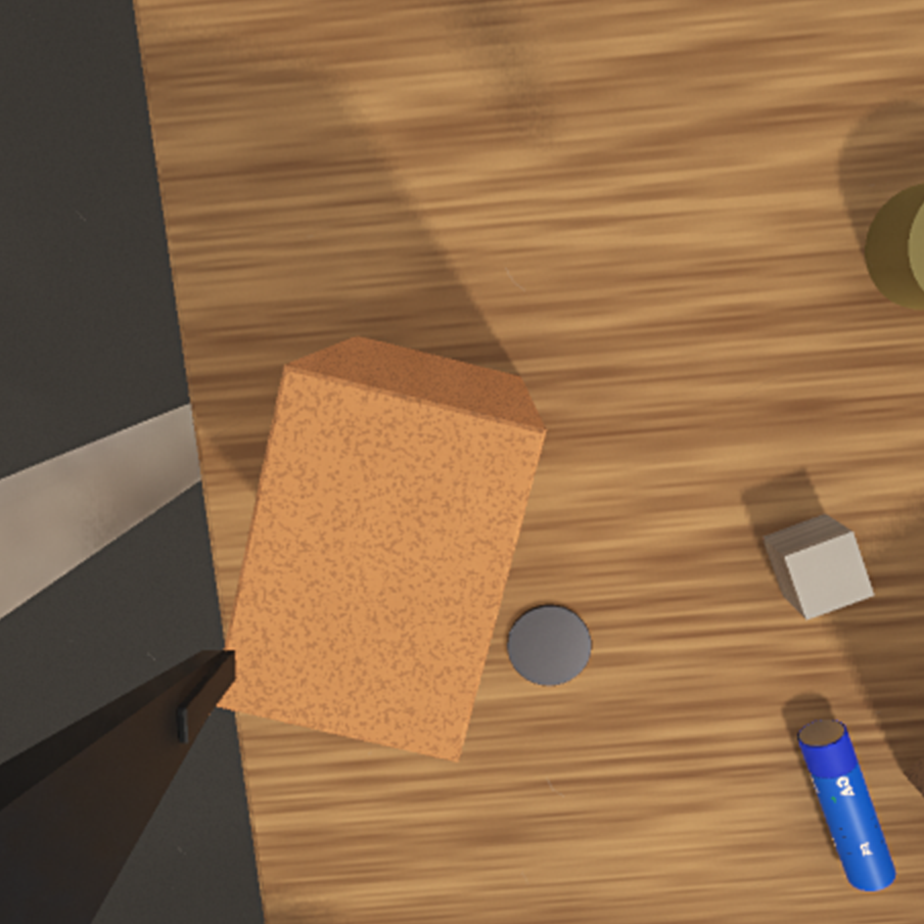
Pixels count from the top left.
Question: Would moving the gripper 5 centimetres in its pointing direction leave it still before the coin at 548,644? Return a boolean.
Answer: true

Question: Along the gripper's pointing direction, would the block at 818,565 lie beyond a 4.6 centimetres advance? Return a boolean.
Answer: true

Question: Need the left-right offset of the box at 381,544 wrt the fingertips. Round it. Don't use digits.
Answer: three centimetres left

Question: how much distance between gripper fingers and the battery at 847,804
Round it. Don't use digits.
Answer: seventeen centimetres

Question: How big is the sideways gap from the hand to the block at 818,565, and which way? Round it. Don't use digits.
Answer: seven centimetres right

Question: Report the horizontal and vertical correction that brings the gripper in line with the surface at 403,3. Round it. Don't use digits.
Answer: four centimetres left, fourteen centimetres up

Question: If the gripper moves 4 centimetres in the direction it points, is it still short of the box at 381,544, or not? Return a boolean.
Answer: false

